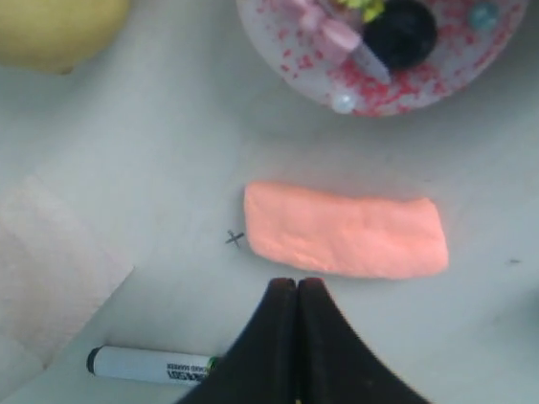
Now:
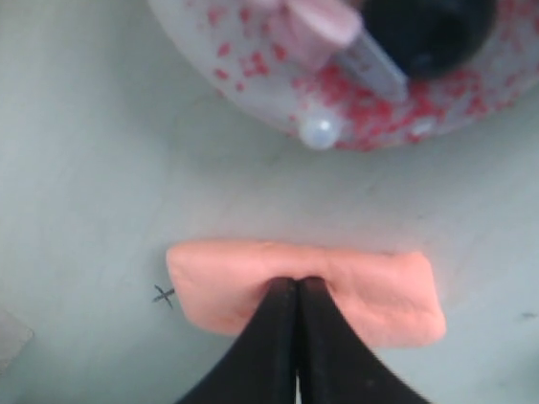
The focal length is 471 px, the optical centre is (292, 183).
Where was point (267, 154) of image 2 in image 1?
[315, 127]
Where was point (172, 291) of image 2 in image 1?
[241, 234]
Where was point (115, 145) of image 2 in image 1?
[208, 119]
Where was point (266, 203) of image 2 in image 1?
[313, 164]
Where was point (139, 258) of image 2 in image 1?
[218, 206]
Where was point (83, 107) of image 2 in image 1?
[188, 91]
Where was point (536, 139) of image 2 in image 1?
[512, 117]
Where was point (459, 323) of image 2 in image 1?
[460, 265]
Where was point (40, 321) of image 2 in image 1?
[140, 256]
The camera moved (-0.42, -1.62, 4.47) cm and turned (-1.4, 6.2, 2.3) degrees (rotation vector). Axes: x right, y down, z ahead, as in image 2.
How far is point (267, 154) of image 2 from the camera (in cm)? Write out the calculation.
In image 1: (315, 127)
Lens distortion: small
With the camera's turn undone = (315, 127) rotated by (1.4, -6.2, -2.3) degrees = (261, 115)
Parallax in y = 115 - 154 = -39 px
Pixels from centre = 115 - 183 = -68 px
Depth = (focal length × move down - pixels from centre × move ahead) / parallax = (471 × (-1.62) - (-68) × 4.47) / (-39) = (-763.02 - (-303.96)) / (-39) = -459.06 / (-39) = 11.8 cm
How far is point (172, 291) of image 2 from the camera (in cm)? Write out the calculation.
In image 1: (241, 234)
Lens distortion: small
With the camera's turn undone = (241, 234) rotated by (1.4, -6.2, -2.3) degrees = (191, 226)
Parallax in y = 226 - 291 = -65 px
Pixels from centre = 226 - 183 = 43 px
Depth = (focal length × move down - pixels from centre × move ahead) / parallax = (471 × (-1.62) - 43 × 4.47) / (-65) = (-763.02 - 192.21) / (-65) = -955.23 / (-65) = 14.7 cm
